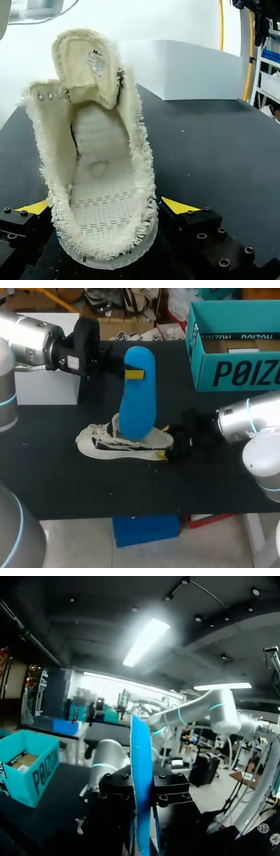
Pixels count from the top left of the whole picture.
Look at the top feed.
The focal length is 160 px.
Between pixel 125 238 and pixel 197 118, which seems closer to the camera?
pixel 125 238

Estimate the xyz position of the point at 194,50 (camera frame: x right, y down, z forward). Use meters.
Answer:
(0.135, -0.206, 0.323)

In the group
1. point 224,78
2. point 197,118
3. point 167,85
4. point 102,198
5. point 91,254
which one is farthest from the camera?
point 224,78

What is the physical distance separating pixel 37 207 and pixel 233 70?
0.528 m

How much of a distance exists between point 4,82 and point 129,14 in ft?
4.218

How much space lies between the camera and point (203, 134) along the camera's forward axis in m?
0.249

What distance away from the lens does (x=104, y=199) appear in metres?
0.121

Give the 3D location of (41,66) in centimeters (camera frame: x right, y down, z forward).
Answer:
(-82.0, -65.4, 111.2)

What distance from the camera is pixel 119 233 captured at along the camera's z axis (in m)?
0.097

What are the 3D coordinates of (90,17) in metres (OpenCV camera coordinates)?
(-0.351, -1.028, 1.023)

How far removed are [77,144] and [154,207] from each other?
0.371ft

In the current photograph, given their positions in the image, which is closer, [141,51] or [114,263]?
[114,263]

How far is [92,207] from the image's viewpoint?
0.374 ft

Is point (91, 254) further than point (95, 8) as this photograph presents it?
No

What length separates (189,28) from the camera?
1.312 metres

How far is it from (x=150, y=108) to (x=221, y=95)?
25.5 cm

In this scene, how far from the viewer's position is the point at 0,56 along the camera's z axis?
0.883 metres

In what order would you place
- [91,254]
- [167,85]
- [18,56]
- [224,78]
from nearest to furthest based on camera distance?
[91,254] → [167,85] → [224,78] → [18,56]

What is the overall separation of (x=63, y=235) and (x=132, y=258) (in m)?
0.042

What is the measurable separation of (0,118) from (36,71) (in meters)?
0.663

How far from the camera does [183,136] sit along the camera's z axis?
0.785 ft

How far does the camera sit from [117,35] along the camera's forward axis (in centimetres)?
118.7

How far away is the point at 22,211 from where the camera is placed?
2.61 inches
